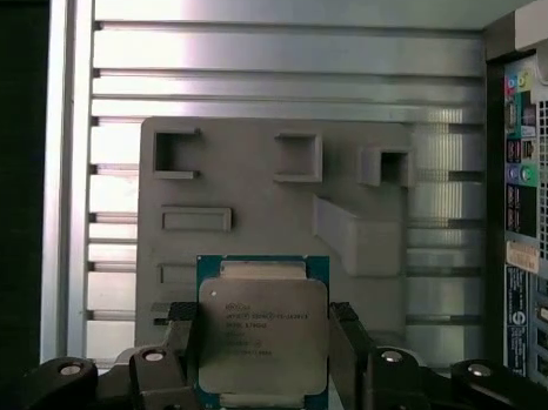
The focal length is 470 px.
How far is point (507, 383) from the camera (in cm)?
10.3
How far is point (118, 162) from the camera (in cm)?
38.7
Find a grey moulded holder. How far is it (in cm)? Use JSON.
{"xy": [381, 165], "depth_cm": 37.0}
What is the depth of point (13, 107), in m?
1.20
